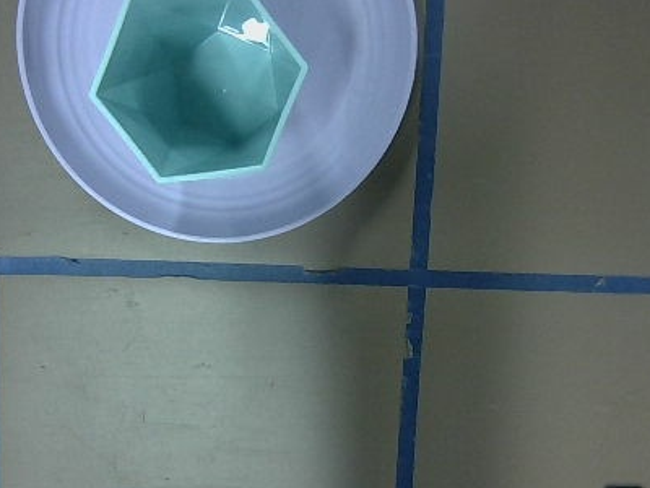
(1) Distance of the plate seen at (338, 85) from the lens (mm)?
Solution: Maybe 399mm.
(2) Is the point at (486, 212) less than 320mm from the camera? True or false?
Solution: false
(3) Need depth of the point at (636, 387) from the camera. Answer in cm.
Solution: About 43.8cm.
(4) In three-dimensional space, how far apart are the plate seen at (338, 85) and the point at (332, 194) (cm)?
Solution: Looks like 5.9cm.
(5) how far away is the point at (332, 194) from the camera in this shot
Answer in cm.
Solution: Somewhere near 39.3cm.
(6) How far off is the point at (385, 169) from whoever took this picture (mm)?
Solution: 413mm, roughly.
